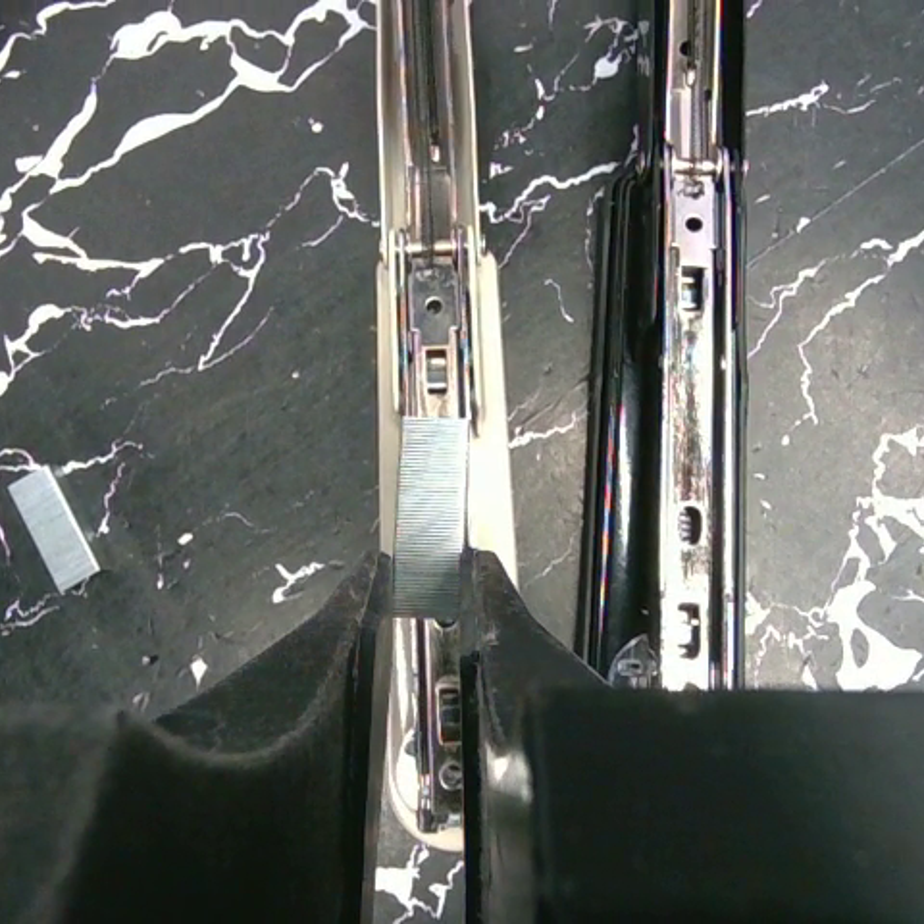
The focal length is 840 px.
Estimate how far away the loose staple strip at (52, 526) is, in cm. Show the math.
True span: about 3.3 cm
Edges: (25, 472), (81, 584)
Span in the image = sqrt((81 - 25)^2 + (584 - 472)^2) = 125 px
Depth = focal length * true span / span in the image = 840 * 3.3 / 125 = 22.2 cm
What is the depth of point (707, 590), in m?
0.187
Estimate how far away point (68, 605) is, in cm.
22.2
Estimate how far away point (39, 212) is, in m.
0.233
